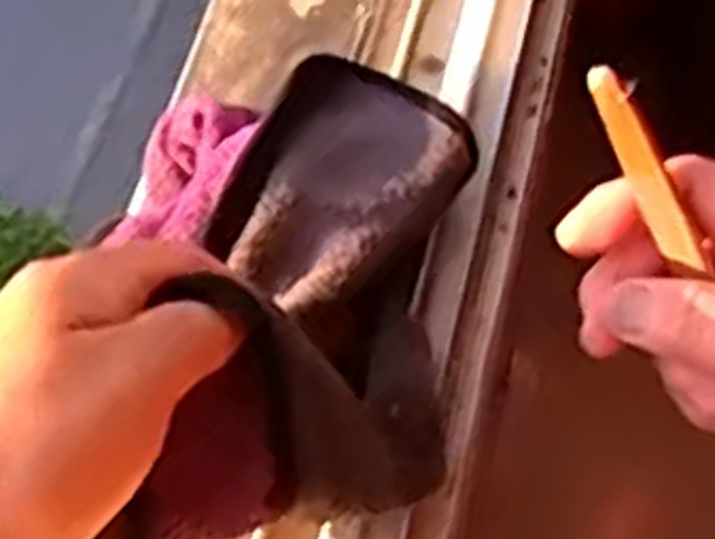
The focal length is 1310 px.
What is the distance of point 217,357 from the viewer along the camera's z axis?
351 millimetres

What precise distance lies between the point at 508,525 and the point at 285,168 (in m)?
0.944

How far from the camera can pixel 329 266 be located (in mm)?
420

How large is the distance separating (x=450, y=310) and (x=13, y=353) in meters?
0.174

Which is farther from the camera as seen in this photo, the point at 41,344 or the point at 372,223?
the point at 372,223

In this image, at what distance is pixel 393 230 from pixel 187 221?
67mm

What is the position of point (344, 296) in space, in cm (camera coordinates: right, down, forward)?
(-0.4, 0.8, 41.2)

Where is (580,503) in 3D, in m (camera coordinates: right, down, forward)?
(0.222, 0.233, 1.308)

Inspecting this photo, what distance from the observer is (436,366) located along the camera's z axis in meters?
0.429

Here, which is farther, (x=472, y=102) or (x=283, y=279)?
(x=472, y=102)

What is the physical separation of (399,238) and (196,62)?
5.40 inches

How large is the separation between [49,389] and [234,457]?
0.245 feet

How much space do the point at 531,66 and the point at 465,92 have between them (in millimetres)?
29

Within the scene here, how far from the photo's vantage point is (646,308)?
15.13 inches

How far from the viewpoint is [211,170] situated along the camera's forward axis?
0.440 m

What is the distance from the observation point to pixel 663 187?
0.383 meters

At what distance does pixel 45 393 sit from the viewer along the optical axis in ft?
1.014

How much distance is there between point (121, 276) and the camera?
0.351 m

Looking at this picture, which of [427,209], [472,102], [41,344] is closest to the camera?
[41,344]

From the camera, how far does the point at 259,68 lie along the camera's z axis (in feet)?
1.692

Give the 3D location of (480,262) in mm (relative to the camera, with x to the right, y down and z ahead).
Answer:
(44, -3, 466)

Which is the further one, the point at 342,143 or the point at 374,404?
the point at 342,143

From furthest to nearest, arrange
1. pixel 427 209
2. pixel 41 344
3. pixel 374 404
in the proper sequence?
pixel 427 209 > pixel 374 404 > pixel 41 344
